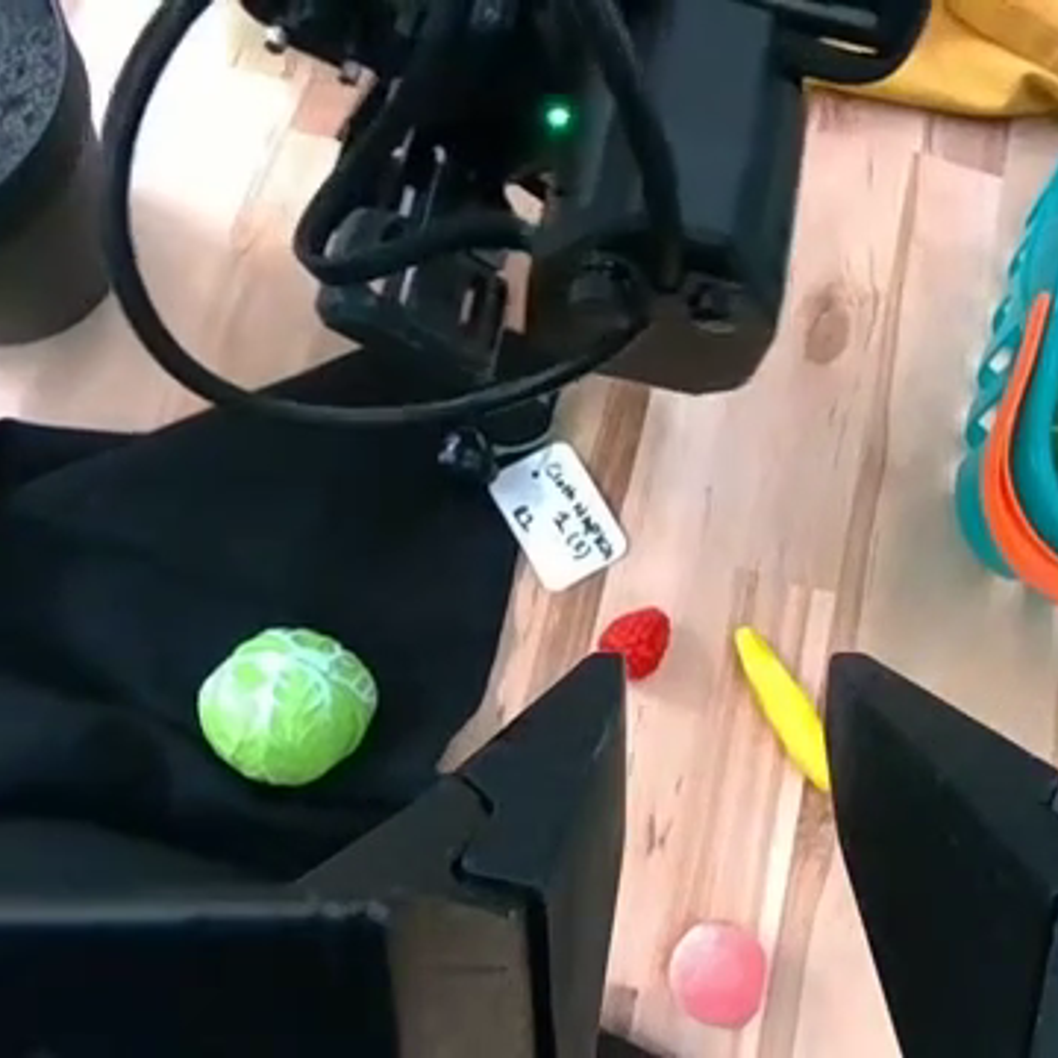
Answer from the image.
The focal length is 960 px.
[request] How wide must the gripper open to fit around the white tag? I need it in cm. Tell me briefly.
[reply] The estimated width of the white tag is 3.5 cm.
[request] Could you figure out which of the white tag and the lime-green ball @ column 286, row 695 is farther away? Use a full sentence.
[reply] In terms of distance to the camera, between the white tag and the lime-green ball @ column 286, row 695 the larger belongs to the white tag.
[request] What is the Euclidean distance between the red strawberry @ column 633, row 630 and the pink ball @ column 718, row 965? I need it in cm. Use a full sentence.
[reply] The distance of the red strawberry @ column 633, row 630 from the pink ball @ column 718, row 965 is about 11.6 cm.
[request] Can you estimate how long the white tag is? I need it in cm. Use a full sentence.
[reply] In the real world, the longest dimension of the white tag is about 4.9 cm.
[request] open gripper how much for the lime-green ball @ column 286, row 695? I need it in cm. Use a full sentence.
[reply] Width-wise, the lime-green ball @ column 286, row 695 comes in at 4.8 cm.
